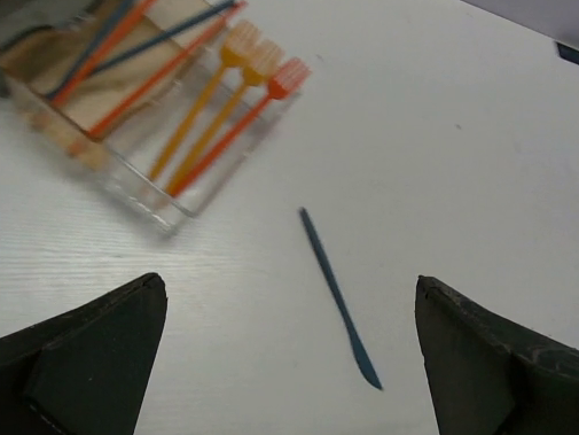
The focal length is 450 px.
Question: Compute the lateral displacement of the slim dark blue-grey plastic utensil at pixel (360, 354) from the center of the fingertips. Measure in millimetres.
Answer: 58 mm to the right

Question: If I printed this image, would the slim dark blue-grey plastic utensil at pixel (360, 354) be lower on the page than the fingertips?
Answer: yes

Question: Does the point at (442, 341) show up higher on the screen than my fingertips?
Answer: no

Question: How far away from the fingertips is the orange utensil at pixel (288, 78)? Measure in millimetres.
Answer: 288 mm

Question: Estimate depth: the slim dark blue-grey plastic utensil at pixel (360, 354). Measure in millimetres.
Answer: 426 mm

